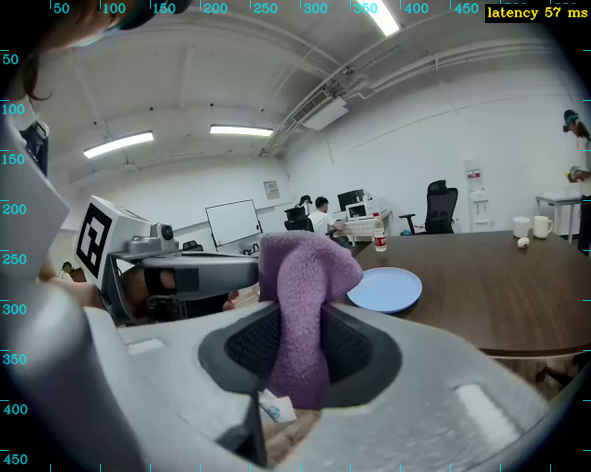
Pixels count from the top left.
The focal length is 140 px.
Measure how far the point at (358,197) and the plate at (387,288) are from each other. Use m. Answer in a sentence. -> From the point at (358,197) to the plate at (387,288) it is 2.13 meters.
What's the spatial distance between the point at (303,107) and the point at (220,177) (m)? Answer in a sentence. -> The point at (303,107) and the point at (220,177) sit about 2.69 meters from each other.
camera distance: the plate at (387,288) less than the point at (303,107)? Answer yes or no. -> Yes.
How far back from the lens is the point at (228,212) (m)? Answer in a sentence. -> The distance from the camera to the point at (228,212) is 3.28 meters.
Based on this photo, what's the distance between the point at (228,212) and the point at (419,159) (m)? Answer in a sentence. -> The distance of the point at (228,212) from the point at (419,159) is about 4.27 meters.
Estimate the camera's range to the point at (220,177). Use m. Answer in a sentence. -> From where the picture was taken, the point at (220,177) is about 3.45 meters away.
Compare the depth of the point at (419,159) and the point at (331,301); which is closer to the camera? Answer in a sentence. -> Of the point at (419,159) and the point at (331,301), nearest the camera position is the point at (331,301).
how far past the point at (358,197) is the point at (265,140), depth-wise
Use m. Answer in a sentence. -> The front-to-back separation from the point at (358,197) back to the point at (265,140) is 1.28 meters.
